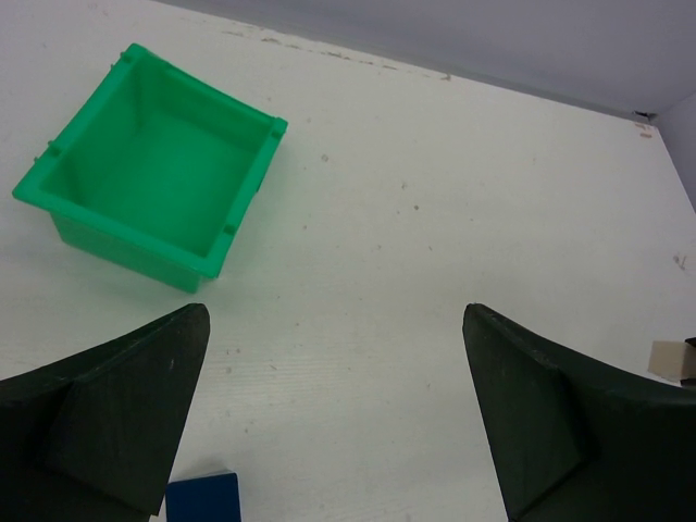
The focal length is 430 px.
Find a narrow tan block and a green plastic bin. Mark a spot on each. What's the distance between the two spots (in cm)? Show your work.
Narrow tan block: at (672, 359), depth ≈ 37.7 cm
Green plastic bin: at (148, 179), depth ≈ 35.3 cm
Difference in the image plane ≈ 48.5 cm
Depth difference = 37.7 - 35.3 = 2.4 cm
Total distance = √(difference in the image plane² + depth difference²) = √(48.5² + 2.4²) = 48.6 cm
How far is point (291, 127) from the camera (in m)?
0.432
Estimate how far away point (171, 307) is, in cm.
32.3
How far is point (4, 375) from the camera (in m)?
0.268
